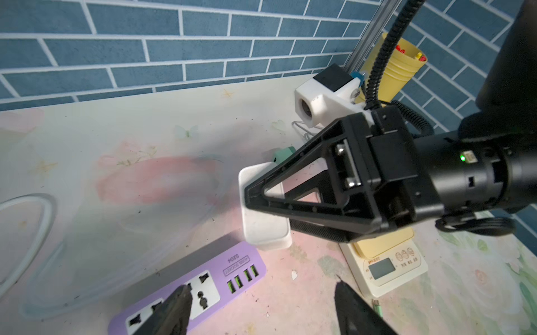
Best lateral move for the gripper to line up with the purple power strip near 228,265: left.
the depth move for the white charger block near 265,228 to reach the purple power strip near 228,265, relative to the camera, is farther
